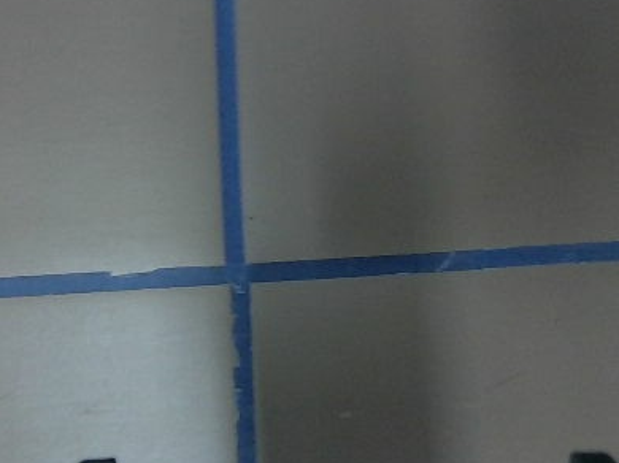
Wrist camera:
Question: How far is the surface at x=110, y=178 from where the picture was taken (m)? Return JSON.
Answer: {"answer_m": 0.361}

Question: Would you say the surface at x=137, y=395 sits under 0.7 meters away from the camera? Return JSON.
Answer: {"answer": true}

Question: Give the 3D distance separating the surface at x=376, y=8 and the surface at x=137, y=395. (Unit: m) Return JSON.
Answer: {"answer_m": 0.227}

